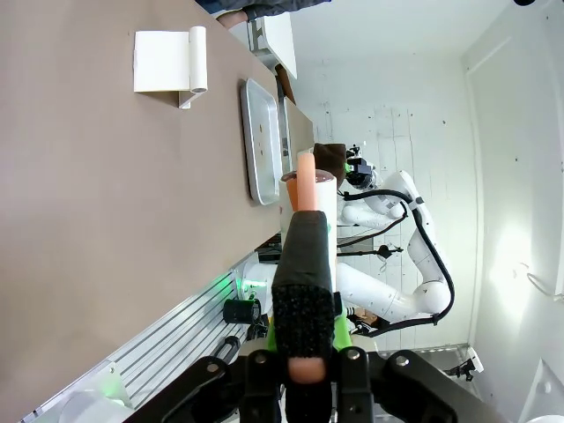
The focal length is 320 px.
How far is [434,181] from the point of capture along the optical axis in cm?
353.9

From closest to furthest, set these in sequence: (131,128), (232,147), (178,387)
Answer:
(178,387) → (131,128) → (232,147)

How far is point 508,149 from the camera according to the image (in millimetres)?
2499

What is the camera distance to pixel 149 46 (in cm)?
40.5

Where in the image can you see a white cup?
[325,189]

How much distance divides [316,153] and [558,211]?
2.128 metres

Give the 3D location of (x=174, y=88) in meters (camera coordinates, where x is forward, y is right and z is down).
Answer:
(0.428, -0.159, -0.188)

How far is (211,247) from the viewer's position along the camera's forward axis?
2.048 ft

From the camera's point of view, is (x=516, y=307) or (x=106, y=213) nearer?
(x=106, y=213)

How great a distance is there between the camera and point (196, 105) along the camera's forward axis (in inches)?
23.31

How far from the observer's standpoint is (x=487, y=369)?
297.8 cm

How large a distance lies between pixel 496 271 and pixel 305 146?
2509 mm

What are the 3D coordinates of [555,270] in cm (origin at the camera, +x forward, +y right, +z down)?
(178.8, 210.6, 41.3)

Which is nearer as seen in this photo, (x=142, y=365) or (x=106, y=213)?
(x=106, y=213)

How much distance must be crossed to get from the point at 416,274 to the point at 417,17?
9.693ft

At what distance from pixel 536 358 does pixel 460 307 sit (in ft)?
5.813

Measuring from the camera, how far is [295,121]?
2.415m

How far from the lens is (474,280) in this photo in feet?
11.719
